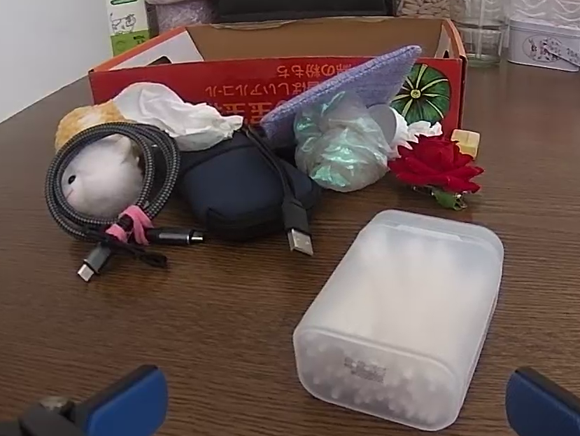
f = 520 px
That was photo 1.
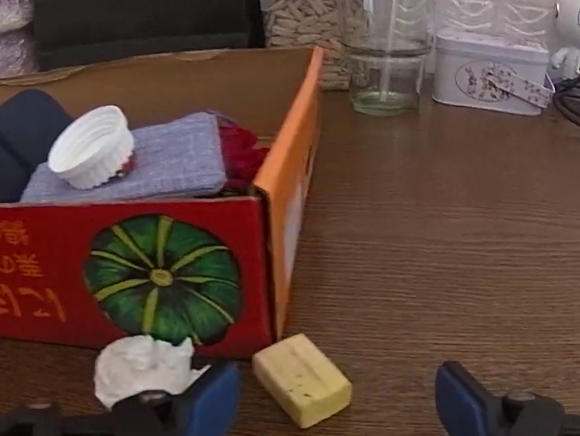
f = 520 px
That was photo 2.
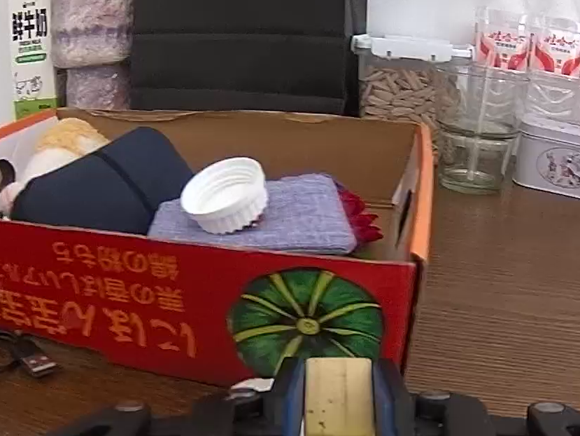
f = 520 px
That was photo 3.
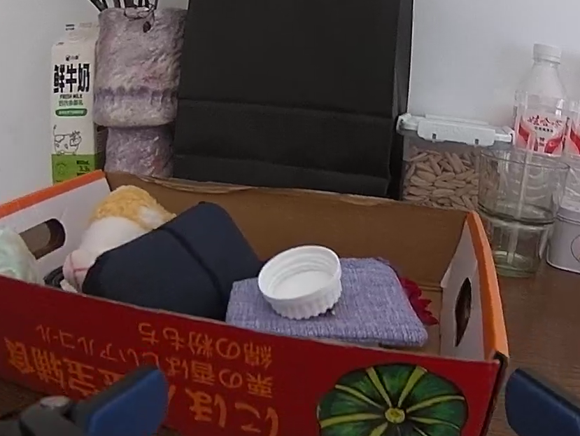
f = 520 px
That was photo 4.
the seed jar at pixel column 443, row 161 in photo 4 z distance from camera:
51.8 centimeters
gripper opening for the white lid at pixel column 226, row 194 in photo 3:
4.1 centimeters
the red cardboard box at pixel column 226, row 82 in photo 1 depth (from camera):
40.6 centimeters
